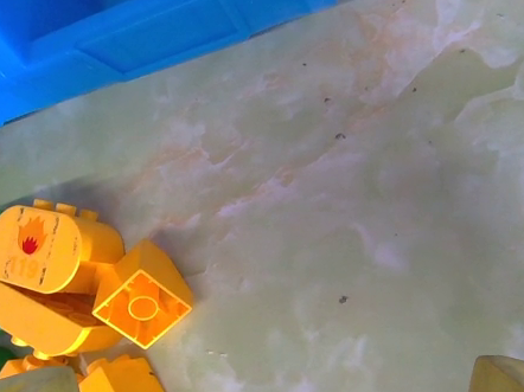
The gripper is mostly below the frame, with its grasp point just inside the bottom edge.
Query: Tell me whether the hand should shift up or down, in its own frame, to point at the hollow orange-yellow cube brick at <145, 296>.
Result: It's down.
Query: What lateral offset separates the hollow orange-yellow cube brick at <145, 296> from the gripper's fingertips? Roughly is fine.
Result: It's 55 millimetres left.
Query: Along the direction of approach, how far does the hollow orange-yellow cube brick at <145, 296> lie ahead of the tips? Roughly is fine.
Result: Around 99 millimetres to go.
